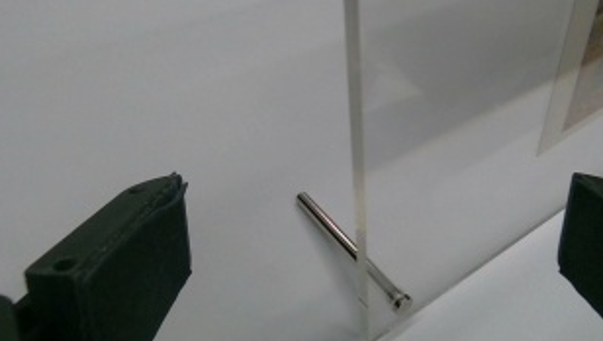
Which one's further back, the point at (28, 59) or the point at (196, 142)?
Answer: the point at (28, 59)
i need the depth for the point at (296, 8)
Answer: 12.2 inches
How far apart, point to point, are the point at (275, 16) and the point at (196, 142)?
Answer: 5.1 inches
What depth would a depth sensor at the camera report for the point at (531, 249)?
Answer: 7.0 inches
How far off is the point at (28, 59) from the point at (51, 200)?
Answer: 4.7 inches
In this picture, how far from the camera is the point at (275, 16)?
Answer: 11.9 inches
